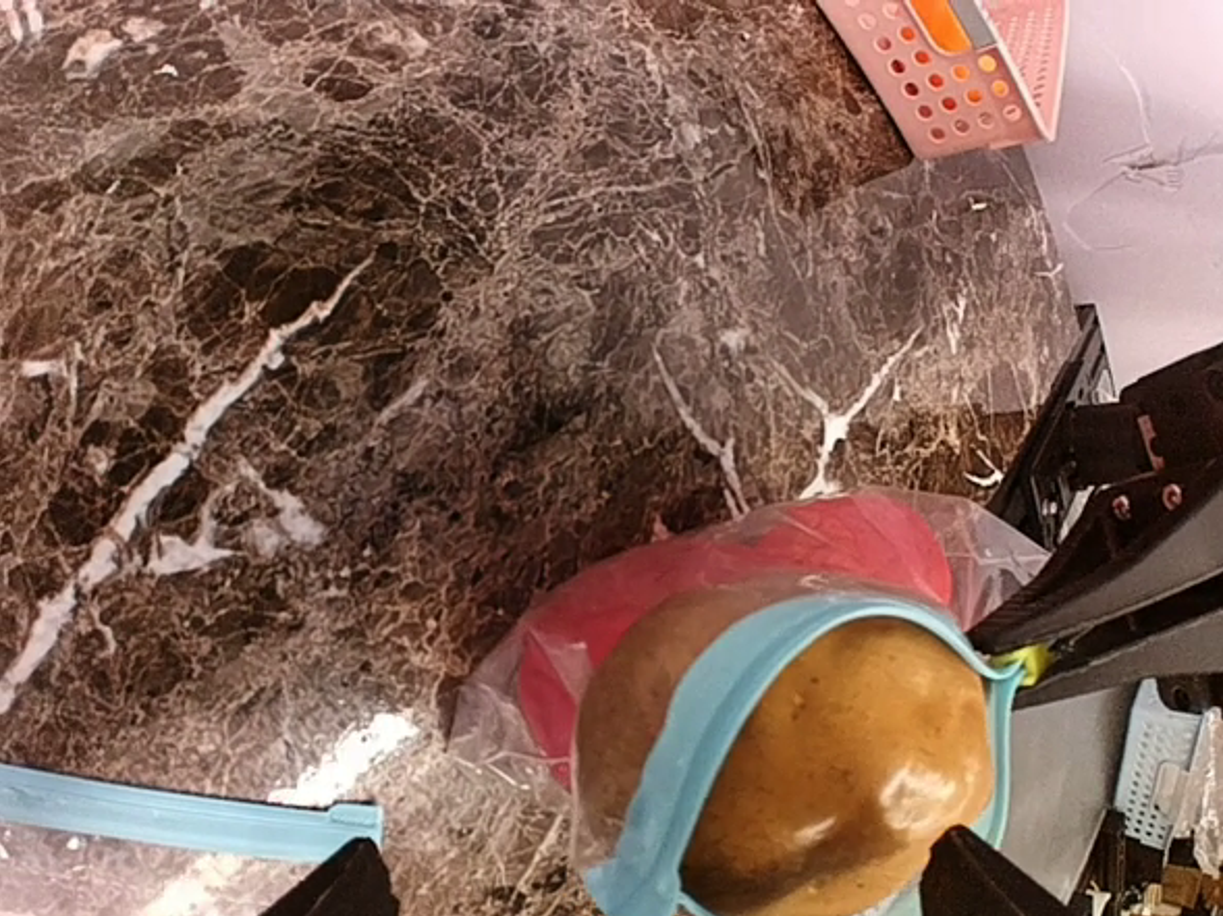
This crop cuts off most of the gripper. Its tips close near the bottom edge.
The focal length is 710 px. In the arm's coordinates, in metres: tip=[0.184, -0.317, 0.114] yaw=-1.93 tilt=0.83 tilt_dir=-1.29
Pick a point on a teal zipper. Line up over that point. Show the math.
Teal zipper: pixel (73, 804)
Where the gripper would land: (661, 878)
Offset right in the picture: about -0.086 m
Offset up in the picture: about -0.011 m (measured in the arm's xy plane; from this camera angle, the point appears above the landing spot)
Picture right, in the arm's axes = (cos(yaw), sin(yaw)) = (cos(-1.93), sin(-1.93)) = (-0.352, -0.936)
Picture up, in the arm's axes = (-sin(yaw), cos(yaw)) = (0.936, -0.352)
Move = offset right * picture right + offset up * picture up = -0.086 * (-0.352, -0.936) + (-0.011) * (0.936, -0.352) = (0.020, 0.084) m
Target = tip + move = (0.184, -0.317) + (0.020, 0.084) = (0.204, -0.233) m
Distance to move = sqrt(0.020^2 + 0.084^2) = 0.086 m
Lined up before moving (within 0.02 m)? 0.086 >= 0.02, so no
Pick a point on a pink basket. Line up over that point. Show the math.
Pink basket: pixel (987, 94)
Where the gripper would land: (661, 878)
Offset right in the picture: about 0.257 m
Offset up in the picture: about 0.263 m
Picture right, in the arm's axes = (cos(yaw), sin(yaw)) = (cos(-1.93), sin(-1.93)) = (-0.352, -0.936)
Picture up, in the arm's axes = (-sin(yaw), cos(yaw)) = (0.936, -0.352)
Move = offset right * picture right + offset up * picture up = 0.257 * (-0.352, -0.936) + 0.263 * (0.936, -0.352) = (0.156, -0.333) m
Target = tip + move = (0.184, -0.317) + (0.156, -0.333) = (0.340, -0.650) m
Distance to move = sqrt(0.156^2 + (-0.333)^2) = 0.368 m
Lined up before moving (within 0.02 m)? 0.368 >= 0.02, so no
